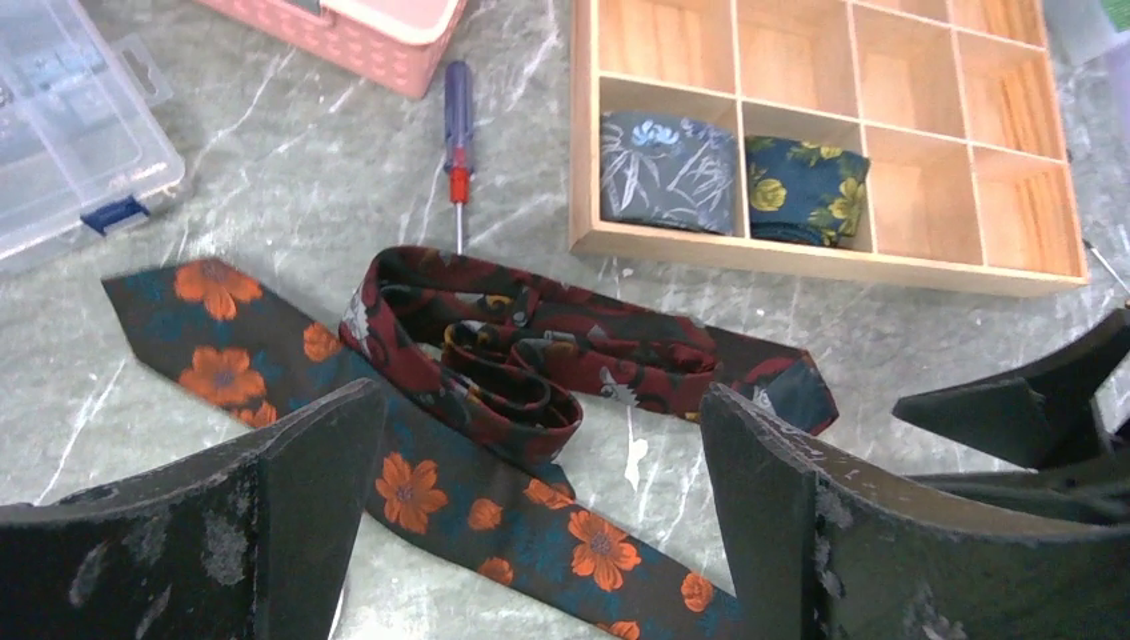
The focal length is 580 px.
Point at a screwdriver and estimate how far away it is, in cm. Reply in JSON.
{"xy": [457, 80], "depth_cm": 38.7}
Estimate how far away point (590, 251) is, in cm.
40.2
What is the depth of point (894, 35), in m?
0.500
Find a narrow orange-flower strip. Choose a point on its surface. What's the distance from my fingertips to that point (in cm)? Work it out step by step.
Where the fingertips would meet: pixel (539, 391), depth ≈ 14.9 cm
Narrow orange-flower strip: pixel (413, 499), depth ≈ 32.4 cm
Ahead = object depth − fingertip depth = 32.4 − 14.9 = 17.5 cm
Right of the fingertips ≈ -7.9 cm
Down from the fingertips ≈ 8.2 cm
Distance = √(ahead² + right² + down²) = √(17.5² + (-7.9)² + 8.2²) = 20.9 cm
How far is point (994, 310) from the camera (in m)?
0.510
